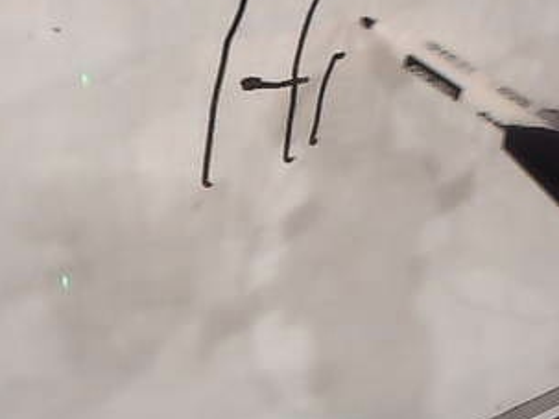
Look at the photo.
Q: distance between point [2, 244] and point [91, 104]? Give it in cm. Approximately 6.0 cm
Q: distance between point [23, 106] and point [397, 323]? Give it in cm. Approximately 27.3 cm
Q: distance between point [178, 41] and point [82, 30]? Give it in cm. Approximately 4.0 cm
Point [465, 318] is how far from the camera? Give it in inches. Approximately 20.9 in
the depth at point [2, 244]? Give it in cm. Approximately 30.1 cm
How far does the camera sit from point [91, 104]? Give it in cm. Approximately 30.0 cm
